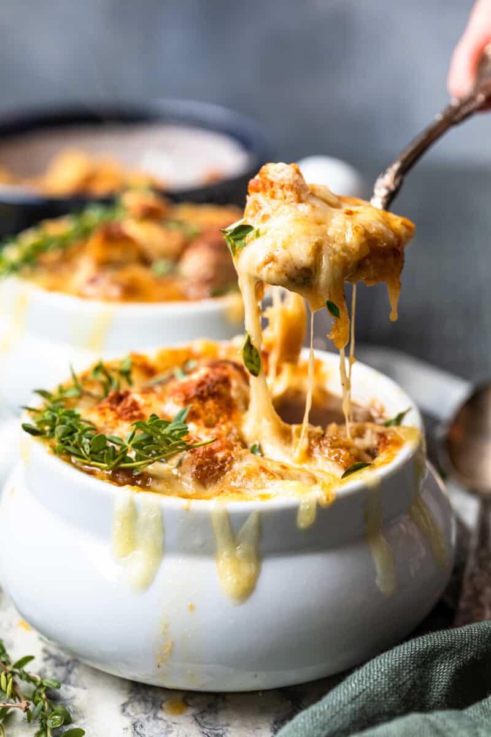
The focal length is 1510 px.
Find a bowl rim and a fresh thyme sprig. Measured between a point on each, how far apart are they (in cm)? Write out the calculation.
Bowl rim: pixel (256, 503), depth ≈ 41.4 cm
Fresh thyme sprig: pixel (110, 446), depth ≈ 43.7 cm
Offset across the image ≈ 4.4 cm
Depth offset = 43.7 - 41.4 = 2.3 cm
Straight-line distance = √(offset across the image² + depth offset²) = √(4.4² + 2.3²) = 5.0 cm
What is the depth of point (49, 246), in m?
0.642
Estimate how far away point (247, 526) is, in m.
0.415
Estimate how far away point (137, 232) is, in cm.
64.4
